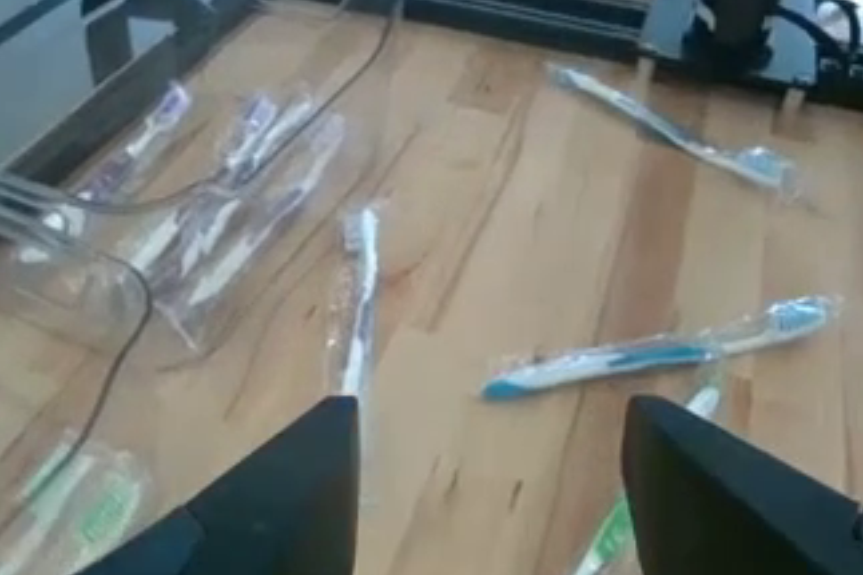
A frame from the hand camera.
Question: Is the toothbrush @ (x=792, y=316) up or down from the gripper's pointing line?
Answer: Down

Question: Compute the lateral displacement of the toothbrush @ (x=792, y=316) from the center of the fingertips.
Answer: Right by 18.2 cm

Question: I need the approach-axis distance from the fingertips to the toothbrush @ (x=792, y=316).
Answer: 32.8 cm

